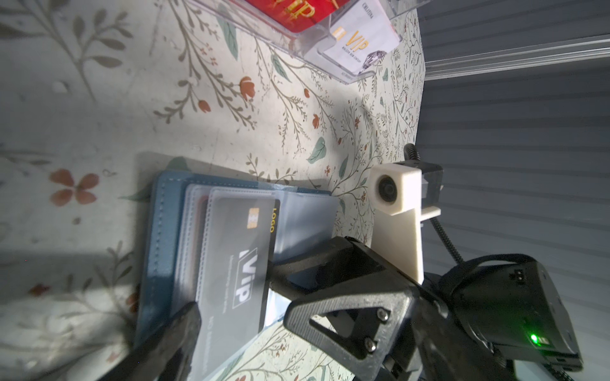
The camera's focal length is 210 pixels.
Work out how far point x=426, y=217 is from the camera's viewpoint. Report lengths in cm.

approximately 16.0 centimeters

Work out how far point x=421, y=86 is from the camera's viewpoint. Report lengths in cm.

approximately 62.9 centimeters

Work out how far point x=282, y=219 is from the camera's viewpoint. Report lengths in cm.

approximately 15.2 centimeters

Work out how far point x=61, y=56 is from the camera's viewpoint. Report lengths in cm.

approximately 6.7 centimeters

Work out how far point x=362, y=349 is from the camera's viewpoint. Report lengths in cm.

approximately 14.4 centimeters

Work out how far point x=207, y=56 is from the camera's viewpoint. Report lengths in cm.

approximately 10.4 centimeters

